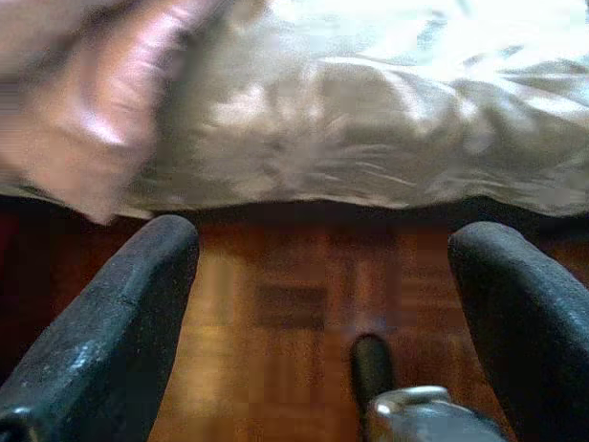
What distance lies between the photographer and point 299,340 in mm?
669

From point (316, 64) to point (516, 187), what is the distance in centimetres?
21.5

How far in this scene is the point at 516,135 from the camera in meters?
0.28

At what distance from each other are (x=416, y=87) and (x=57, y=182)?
0.27 meters

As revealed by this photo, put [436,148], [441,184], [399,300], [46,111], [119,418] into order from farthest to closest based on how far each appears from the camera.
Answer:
[399,300], [441,184], [436,148], [46,111], [119,418]

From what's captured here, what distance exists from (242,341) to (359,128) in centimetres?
49.5

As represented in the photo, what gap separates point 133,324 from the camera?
6.3 centimetres

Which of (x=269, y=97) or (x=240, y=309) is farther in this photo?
(x=240, y=309)

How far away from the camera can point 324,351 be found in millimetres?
662

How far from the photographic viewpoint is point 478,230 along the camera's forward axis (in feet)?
0.31

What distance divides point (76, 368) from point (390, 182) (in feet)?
1.08

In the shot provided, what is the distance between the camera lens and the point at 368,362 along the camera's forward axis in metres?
0.62

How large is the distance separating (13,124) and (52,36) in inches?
2.49

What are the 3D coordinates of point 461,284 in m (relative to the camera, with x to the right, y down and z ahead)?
(0.042, 0.016, 0.096)

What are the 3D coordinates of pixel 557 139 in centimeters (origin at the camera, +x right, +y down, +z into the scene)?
(19.7, -6.1, 28.5)

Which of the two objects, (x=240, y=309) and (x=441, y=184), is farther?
(x=240, y=309)

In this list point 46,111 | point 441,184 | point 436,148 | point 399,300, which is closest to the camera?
point 46,111

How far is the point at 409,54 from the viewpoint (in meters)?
0.27

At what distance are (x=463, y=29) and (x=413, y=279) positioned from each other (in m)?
0.47

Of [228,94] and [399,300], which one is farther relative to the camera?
[399,300]

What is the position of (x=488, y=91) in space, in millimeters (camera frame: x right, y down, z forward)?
(138, -93, 273)

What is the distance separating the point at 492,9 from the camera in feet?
0.89

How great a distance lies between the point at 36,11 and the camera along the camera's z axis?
0.749 ft
